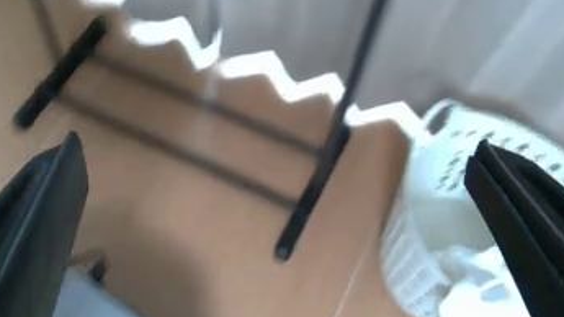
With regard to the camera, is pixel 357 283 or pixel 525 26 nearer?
pixel 525 26

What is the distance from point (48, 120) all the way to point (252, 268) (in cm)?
66.3

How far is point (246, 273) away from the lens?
47.43 inches

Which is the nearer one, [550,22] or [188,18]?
[550,22]

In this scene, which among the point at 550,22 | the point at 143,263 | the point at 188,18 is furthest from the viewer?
the point at 188,18

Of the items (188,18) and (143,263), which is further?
(188,18)

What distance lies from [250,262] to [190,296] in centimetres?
15.9

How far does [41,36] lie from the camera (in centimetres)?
148.1

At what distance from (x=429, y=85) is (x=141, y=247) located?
790 mm

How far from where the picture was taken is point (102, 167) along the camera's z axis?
129.5 cm

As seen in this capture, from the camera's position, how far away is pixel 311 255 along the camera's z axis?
1244 mm

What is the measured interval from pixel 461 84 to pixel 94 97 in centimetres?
91.9

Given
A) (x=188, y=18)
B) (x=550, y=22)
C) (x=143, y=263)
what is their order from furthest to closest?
(x=188, y=18) → (x=143, y=263) → (x=550, y=22)

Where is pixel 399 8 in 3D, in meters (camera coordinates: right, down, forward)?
(0.233, -0.298, 1.091)

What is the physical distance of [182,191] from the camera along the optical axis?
1288 millimetres

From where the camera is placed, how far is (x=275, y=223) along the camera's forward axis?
127.5 centimetres

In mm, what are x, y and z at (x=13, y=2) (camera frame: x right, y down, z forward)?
(-802, -468, 1540)

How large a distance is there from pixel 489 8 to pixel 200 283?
0.82 m

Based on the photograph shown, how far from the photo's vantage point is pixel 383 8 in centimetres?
77.0

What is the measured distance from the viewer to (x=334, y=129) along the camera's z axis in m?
1.07

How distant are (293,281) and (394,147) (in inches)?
18.11

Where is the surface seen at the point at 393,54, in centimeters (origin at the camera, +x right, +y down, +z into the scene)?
(24.8, -23.2, 122.3)

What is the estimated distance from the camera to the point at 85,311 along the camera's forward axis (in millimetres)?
891
